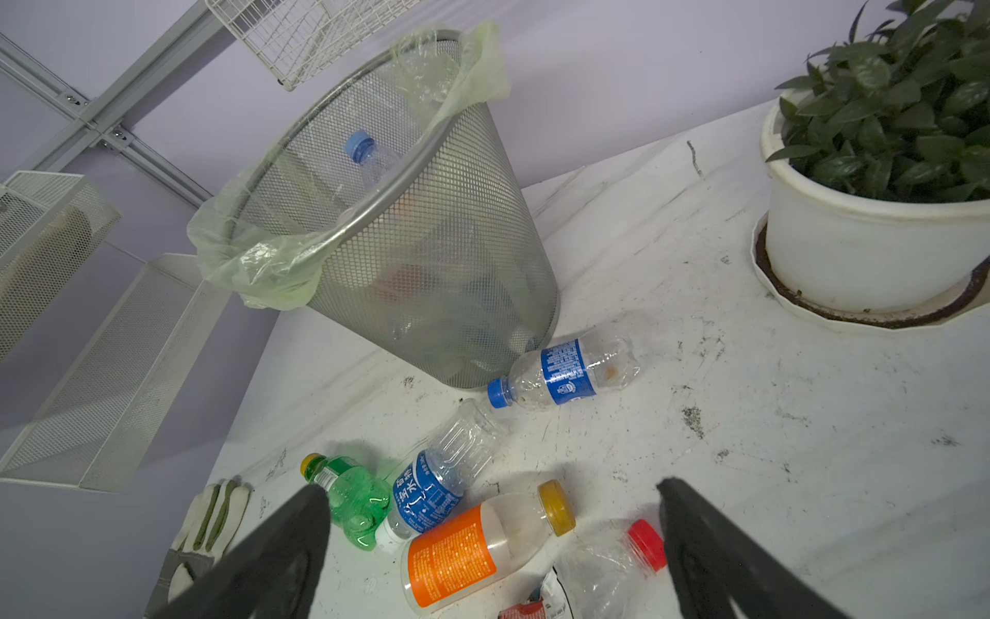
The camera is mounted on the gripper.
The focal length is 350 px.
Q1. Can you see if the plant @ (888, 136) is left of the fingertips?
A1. Nope

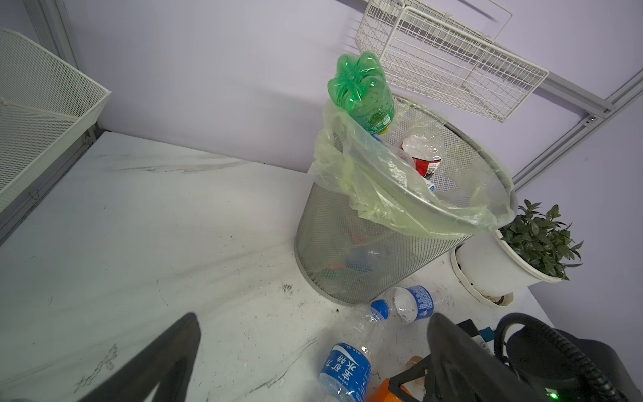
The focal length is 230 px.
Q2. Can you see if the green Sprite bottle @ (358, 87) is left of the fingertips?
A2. Nope

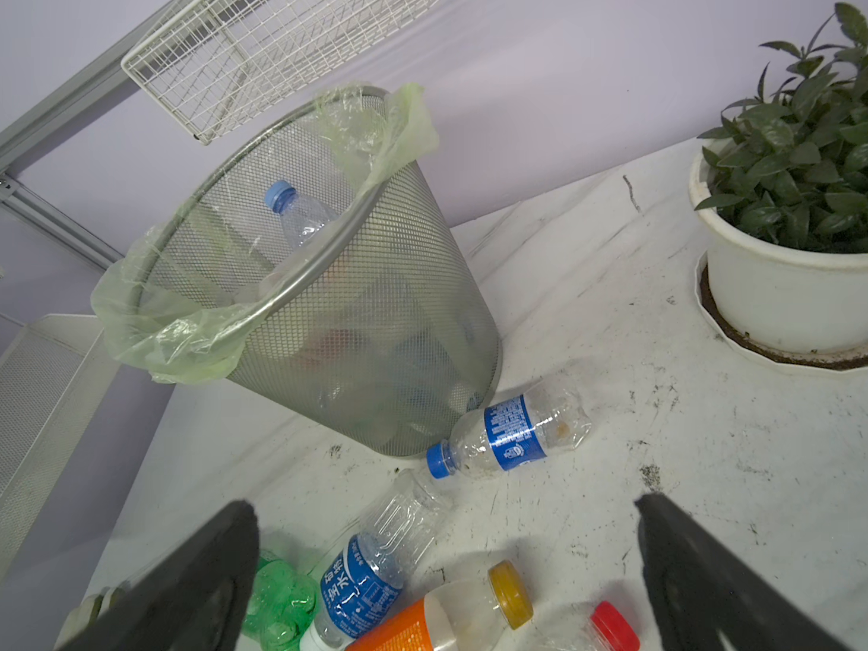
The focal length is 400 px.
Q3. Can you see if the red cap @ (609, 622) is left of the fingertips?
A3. Nope

